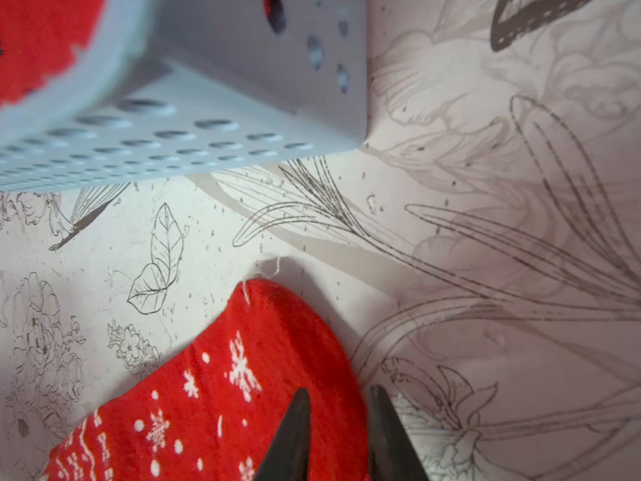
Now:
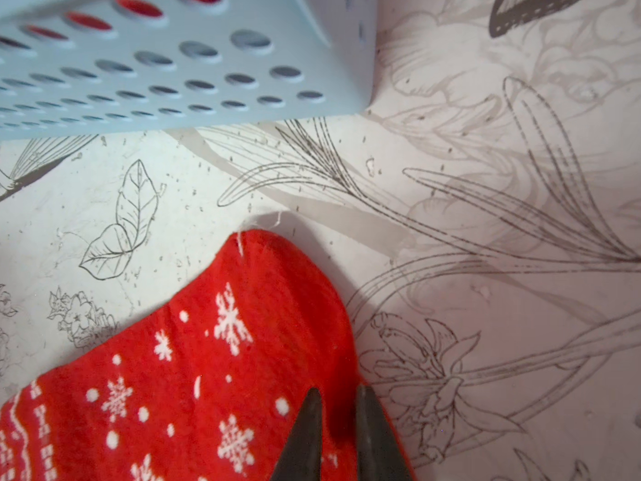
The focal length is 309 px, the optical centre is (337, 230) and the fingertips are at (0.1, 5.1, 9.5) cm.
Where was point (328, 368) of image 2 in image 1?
[338, 417]
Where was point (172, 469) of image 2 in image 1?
out of view
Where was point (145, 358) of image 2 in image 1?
[177, 394]
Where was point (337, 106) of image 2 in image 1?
[328, 148]
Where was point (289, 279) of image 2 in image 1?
[290, 331]
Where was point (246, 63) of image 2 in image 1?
[221, 135]
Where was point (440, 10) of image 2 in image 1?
[434, 27]
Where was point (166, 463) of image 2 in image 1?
out of view
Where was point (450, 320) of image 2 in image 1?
[464, 368]
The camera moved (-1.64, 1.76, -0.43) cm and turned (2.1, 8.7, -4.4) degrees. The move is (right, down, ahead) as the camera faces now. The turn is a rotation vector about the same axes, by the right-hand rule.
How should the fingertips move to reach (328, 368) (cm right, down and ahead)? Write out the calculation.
In image 1: (338, 417)
Lens distortion: small
With the camera's turn undone = (338, 417) rotated by (-2.1, -8.7, 4.4) degrees = (275, 433)
Parallax in y = 433 - 368 = 65 px
Pixels from centre = 433 - 230 = 203 px
Depth = (focal length * move down - pixels from centre * move ahead) / parallax = (309 * 1.76 - 203 * (-0.43)) / 65 = (543.84 - (-87.29)) / 65 = 631.13 / 65 = 9.7 cm
Right of the camera ~ -0.3 cm
Down from the camera ~ 4.1 cm
Offset = (right, down, depth) - fingertips = (-0.3, 4.1, 9.7) - (0.1, 5.1, 9.5) = (-0.4, -1.0, 0.2) cm
Between the fingers? maybe
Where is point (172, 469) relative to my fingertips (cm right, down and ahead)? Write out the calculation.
In image 1: out of view, so can't triangulate
Depth ~ 11.8 cm
Right of the camera ~ -6.3 cm
Down from the camera ~ 8.5 cm
Offset = (right, down, depth) - fingertips = (-6.3, 8.5, 11.8) - (0.1, 5.1, 9.5) = (-6.4, 3.4, 2.3) cm
Between the fingers? no
